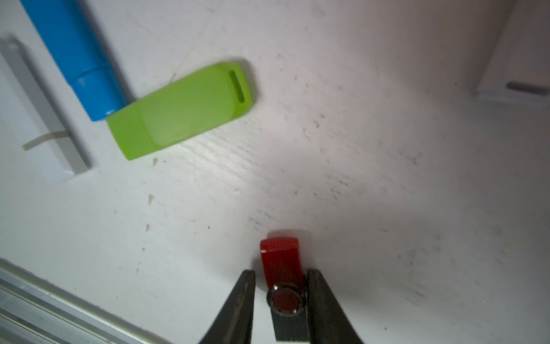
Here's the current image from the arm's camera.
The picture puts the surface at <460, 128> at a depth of 2.7 inches.
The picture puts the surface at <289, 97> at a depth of 2.8 inches.
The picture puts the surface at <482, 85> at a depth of 2.5 inches.
